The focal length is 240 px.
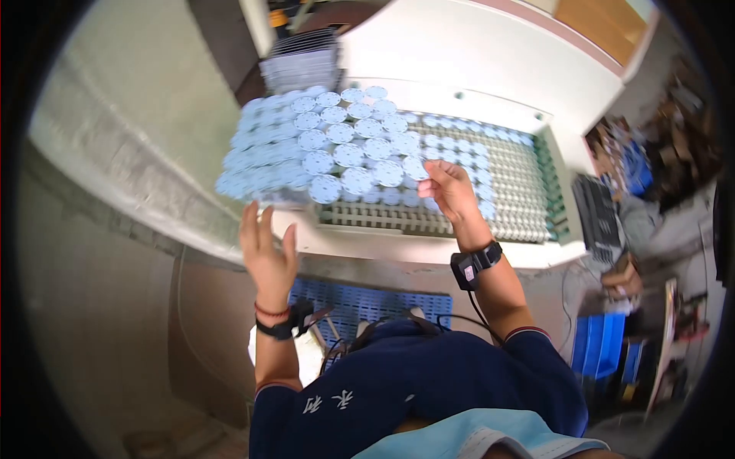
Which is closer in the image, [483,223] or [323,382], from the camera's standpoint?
[323,382]

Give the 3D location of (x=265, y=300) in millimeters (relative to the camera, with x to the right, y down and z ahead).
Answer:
(-174, 109, 333)

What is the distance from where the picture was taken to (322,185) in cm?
34.0

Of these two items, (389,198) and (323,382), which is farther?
(389,198)

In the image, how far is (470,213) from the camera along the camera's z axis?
35.2 centimetres

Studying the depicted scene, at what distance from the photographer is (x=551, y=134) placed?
577mm

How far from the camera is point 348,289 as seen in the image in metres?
1.46

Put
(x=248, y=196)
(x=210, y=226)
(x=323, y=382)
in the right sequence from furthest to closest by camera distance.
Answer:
(x=210, y=226) > (x=248, y=196) > (x=323, y=382)

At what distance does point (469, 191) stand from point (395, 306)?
3.833 feet

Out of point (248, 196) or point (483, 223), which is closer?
point (483, 223)

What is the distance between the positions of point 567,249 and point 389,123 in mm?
657

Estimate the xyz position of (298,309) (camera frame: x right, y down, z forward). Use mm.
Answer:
(-135, 136, 381)

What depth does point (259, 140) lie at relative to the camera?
0.39 m

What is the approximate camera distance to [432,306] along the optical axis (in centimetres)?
139.9

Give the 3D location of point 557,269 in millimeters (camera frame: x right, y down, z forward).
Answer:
(1455, 301, 1458)

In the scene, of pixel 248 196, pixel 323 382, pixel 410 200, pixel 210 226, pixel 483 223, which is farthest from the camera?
pixel 210 226

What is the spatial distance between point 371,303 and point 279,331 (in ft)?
3.64

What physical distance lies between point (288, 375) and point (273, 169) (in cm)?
37.1

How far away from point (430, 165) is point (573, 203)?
1.656 ft

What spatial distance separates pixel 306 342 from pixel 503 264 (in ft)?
2.26

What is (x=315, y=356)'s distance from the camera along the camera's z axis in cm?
71.6

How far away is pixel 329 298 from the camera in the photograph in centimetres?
142.8

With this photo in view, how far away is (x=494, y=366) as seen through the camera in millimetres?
209
